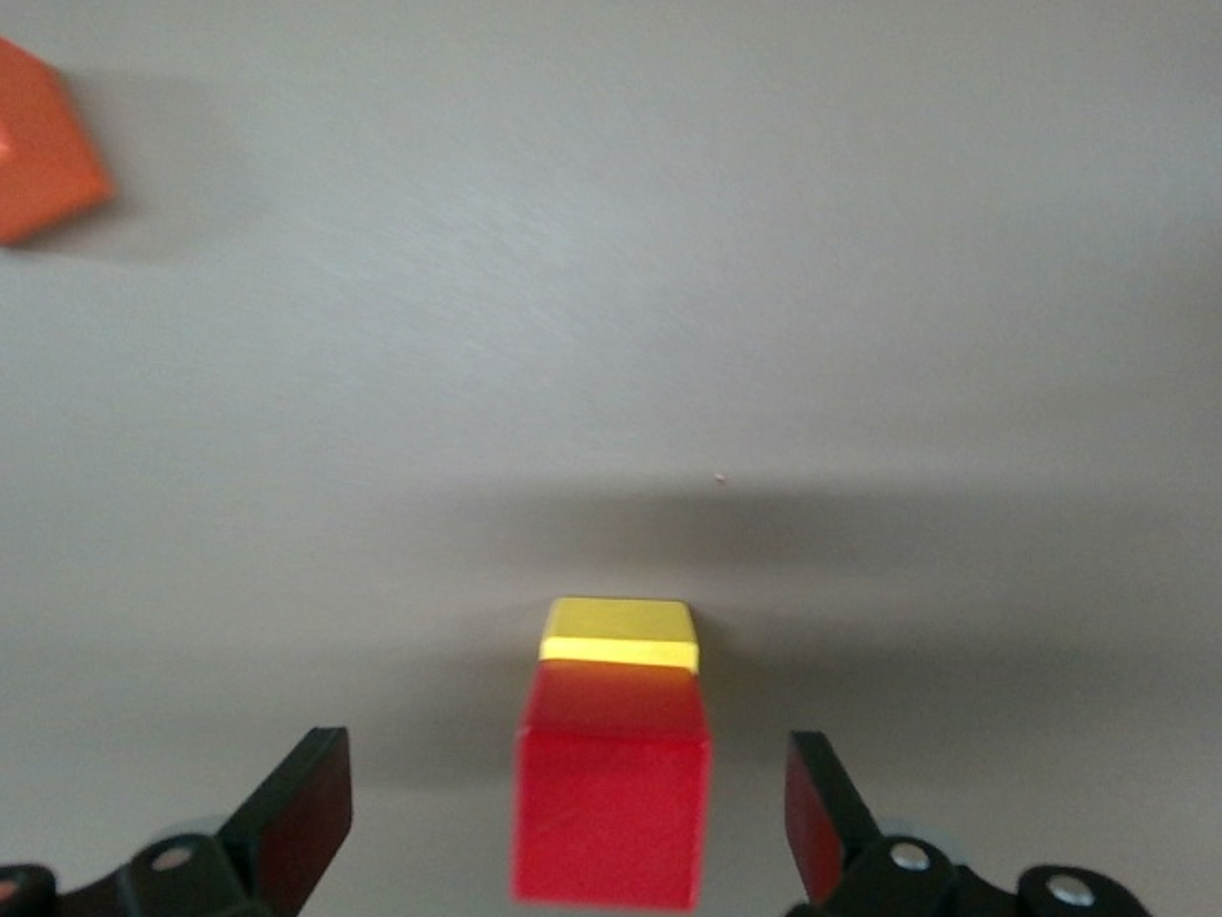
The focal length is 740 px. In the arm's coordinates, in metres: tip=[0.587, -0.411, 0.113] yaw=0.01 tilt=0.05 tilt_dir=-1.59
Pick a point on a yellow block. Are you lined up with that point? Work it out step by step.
Yellow block: pixel (621, 637)
Where the gripper would land: (590, 588)
Offset right in the picture: about 0.011 m
Offset up in the picture: about -0.006 m
Picture right, in the arm's axes = (cos(yaw), sin(yaw)) = (cos(0.01), sin(0.01)) = (1.000, 0.010)
Picture up, in the arm's axes = (-sin(yaw), cos(yaw)) = (-0.010, 1.000)
Move = offset right * picture right + offset up * picture up = 0.011 * (1.000, 0.010) + (-0.006) * (-0.010, 1.000) = (0.011, -0.006) m
Goal = tip + move = (0.587, -0.411) + (0.011, -0.006) = (0.598, -0.417) m
Distance to move = sqrt(0.011^2 + (-0.006)^2) = 0.013 m
Lined up (within 0.02 m)? 0.013 < 0.02, so yes
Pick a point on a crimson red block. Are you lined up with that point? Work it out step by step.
Crimson red block: pixel (611, 805)
Where the gripper would land: (590, 588)
Offset right in the picture: about 0.009 m
Offset up in the picture: about -0.031 m
Picture right, in the arm's axes = (cos(yaw), sin(yaw)) = (cos(0.01), sin(0.01)) = (1.000, 0.010)
Picture up, in the arm's axes = (-sin(yaw), cos(yaw)) = (-0.010, 1.000)
Move = offset right * picture right + offset up * picture up = 0.009 * (1.000, 0.010) + (-0.031) * (-0.010, 1.000) = (0.009, -0.031) m
Goal = tip + move = (0.587, -0.411) + (0.009, -0.031) = (0.596, -0.442) m
Distance to move = sqrt(0.009^2 + (-0.031)^2) = 0.032 m
Lined up (within 0.02 m)? 0.032 >= 0.02, so no
